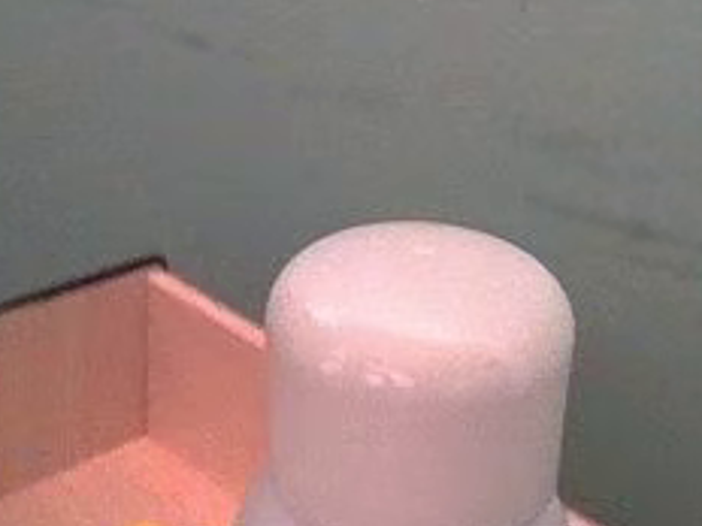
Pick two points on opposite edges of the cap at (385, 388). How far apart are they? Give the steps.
True size: about 3.1 cm
Endpoints: (267, 388), (564, 388)
Apparent size = 564 - 267 = 297 px
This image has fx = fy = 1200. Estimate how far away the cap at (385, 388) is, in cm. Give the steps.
Depth = focal length * true size / apparent size = 1200 * 3.1 / 297 = 12.5 cm
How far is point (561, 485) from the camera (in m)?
0.353
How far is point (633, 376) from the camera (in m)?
0.325
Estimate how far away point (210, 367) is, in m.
0.317
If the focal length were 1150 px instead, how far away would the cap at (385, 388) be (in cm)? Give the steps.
Depth = focal length * true size / apparent size = 1150 * 3.1 / 297 = 12.0 cm
